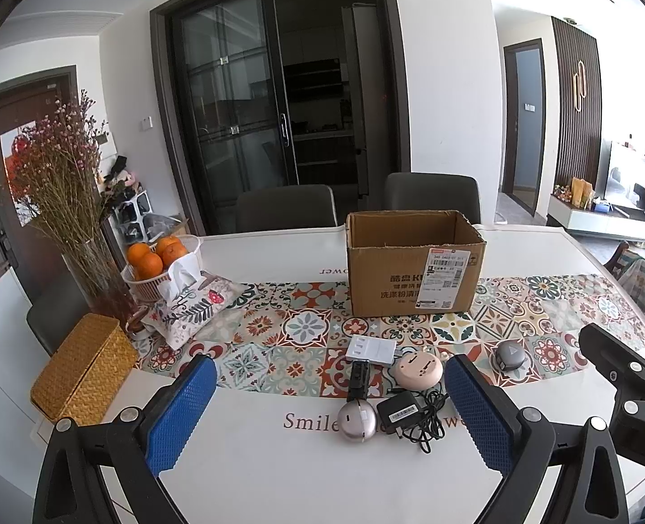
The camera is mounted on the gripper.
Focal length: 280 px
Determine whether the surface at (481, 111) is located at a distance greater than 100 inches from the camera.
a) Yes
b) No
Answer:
b
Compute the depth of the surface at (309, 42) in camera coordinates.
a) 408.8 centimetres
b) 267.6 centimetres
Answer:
b
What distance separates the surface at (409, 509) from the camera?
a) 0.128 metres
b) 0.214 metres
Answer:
b
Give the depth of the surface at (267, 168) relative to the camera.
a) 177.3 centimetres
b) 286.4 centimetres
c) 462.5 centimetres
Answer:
a
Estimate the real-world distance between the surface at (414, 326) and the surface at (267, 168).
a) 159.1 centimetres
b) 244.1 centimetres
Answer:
a
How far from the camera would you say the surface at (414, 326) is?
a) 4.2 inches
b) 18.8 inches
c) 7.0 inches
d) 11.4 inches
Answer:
b
